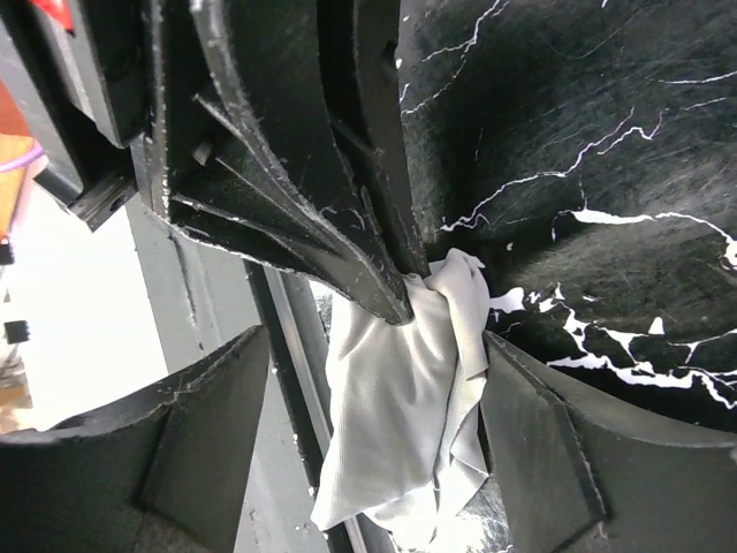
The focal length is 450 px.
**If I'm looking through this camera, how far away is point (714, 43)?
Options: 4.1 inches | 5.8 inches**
4.1 inches

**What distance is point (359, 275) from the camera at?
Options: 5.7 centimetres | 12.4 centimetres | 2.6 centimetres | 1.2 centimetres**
12.4 centimetres

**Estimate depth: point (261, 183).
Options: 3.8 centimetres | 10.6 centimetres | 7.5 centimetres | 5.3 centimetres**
10.6 centimetres

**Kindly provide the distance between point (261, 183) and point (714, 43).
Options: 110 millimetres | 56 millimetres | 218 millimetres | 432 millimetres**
110 millimetres

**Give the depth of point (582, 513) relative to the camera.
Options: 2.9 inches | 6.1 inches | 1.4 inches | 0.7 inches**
2.9 inches

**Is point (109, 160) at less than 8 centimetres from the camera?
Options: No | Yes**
No

